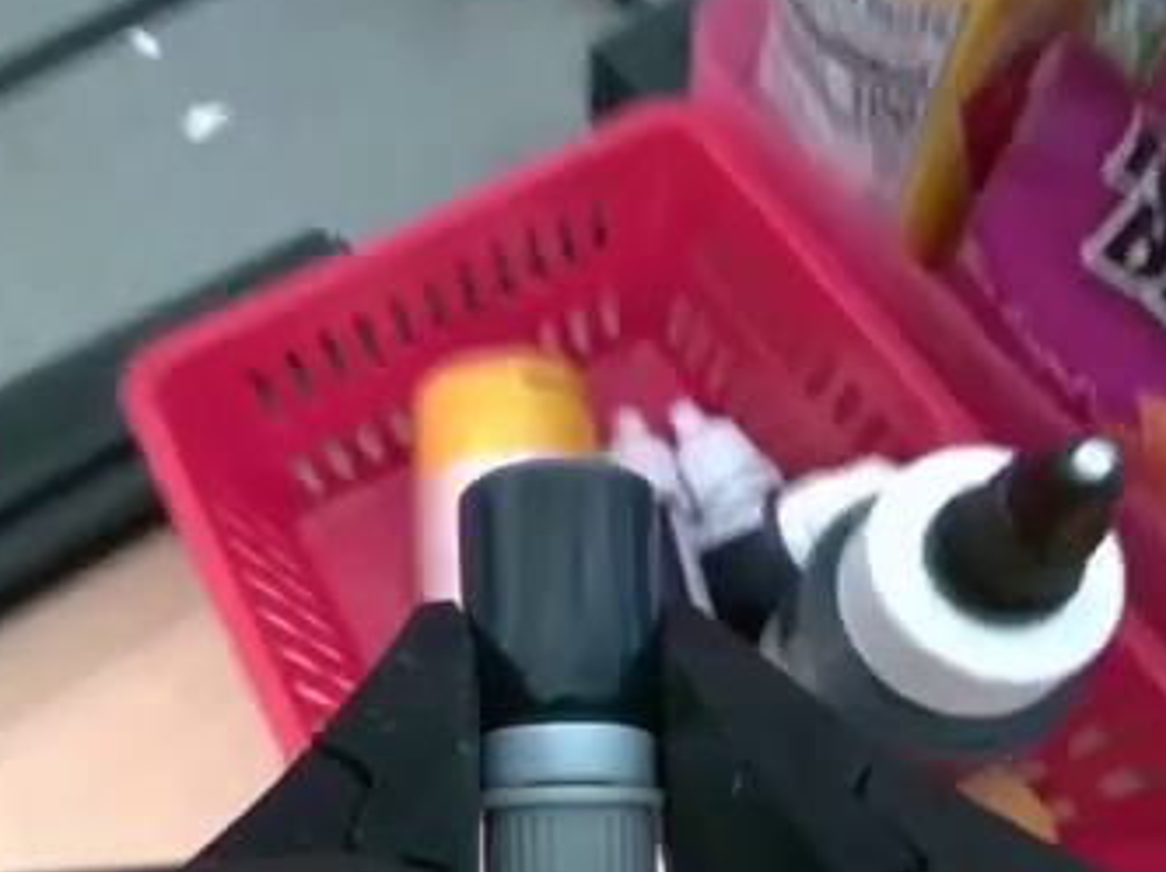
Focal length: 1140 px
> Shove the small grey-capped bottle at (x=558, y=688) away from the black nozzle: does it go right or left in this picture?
Left.
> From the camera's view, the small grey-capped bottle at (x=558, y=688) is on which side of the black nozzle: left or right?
Left.
